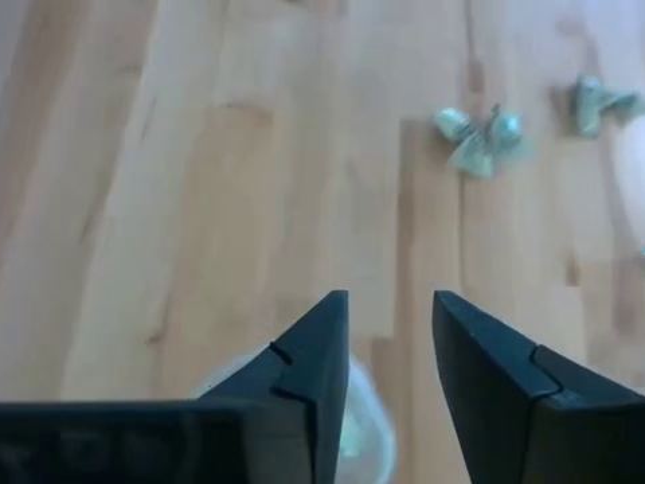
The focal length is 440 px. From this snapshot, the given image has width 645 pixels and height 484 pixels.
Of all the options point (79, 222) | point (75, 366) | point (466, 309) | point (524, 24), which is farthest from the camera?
point (524, 24)

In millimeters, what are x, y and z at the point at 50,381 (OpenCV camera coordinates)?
(-139, 72, 236)

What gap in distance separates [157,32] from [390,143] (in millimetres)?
176

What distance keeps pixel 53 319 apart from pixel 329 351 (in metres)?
0.225

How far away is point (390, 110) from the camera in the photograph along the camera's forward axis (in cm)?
31.1

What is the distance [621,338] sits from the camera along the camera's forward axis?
0.914 feet

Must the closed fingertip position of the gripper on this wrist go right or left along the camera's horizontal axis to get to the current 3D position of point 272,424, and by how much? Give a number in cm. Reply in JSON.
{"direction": "left", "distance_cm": 2.4}

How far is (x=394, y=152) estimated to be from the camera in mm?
301

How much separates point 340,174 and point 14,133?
0.197 meters

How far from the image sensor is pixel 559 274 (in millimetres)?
288

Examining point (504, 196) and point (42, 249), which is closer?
point (42, 249)

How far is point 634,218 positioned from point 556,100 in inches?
4.33

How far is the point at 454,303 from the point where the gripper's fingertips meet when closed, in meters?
0.015

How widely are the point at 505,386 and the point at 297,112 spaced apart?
26.3 cm

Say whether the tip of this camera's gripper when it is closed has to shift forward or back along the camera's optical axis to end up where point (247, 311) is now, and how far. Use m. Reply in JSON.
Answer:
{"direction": "forward", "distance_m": 0.150}

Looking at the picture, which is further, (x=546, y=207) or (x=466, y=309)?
(x=546, y=207)

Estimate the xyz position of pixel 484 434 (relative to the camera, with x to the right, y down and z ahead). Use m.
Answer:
(0.029, 0.035, 0.076)

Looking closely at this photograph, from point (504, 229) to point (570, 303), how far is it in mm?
66

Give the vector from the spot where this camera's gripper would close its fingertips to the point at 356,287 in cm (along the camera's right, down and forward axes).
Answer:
(0.2, 0.9, 16.1)

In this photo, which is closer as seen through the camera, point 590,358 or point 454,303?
point 454,303

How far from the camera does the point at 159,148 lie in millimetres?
281

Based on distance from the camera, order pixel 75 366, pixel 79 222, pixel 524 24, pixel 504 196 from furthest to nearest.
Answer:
1. pixel 524 24
2. pixel 504 196
3. pixel 79 222
4. pixel 75 366

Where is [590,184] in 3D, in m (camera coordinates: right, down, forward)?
(0.202, -0.043, 0.313)

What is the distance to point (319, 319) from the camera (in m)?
0.088

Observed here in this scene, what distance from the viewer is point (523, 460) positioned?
63mm

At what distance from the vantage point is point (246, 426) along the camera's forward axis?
0.035 meters

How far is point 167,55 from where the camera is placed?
0.302 meters
